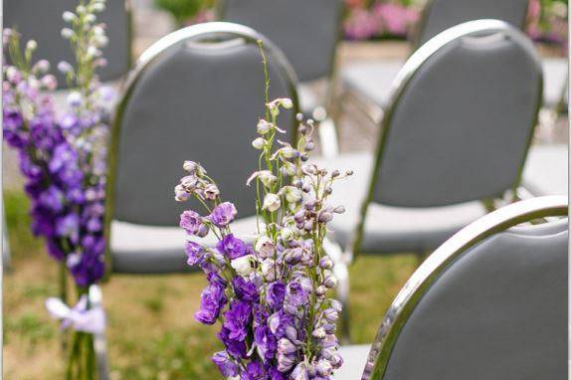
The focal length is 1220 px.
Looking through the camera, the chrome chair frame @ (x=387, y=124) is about 3.0 m away.
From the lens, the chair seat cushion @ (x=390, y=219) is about 3.3 m away.
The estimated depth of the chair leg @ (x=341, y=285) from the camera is 3.2 m.
